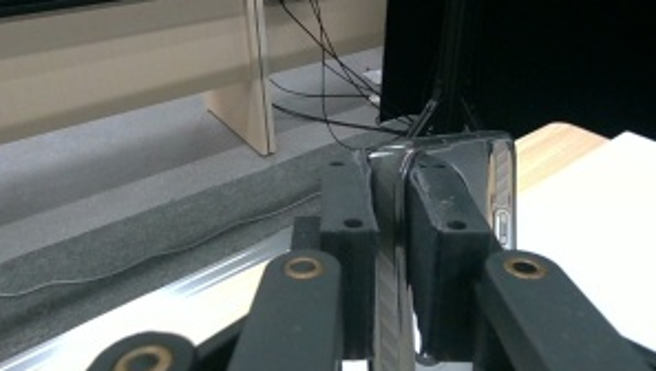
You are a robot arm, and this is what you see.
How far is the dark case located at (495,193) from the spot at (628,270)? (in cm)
~37.6 centimeters
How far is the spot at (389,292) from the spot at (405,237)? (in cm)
~1.2 centimeters
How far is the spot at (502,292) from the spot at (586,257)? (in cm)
~43.6 centimeters
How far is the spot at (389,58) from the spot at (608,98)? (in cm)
~65.8 centimeters
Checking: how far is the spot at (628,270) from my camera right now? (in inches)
16.7 inches or so.
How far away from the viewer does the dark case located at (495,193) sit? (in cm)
Maybe 13.1 centimeters.
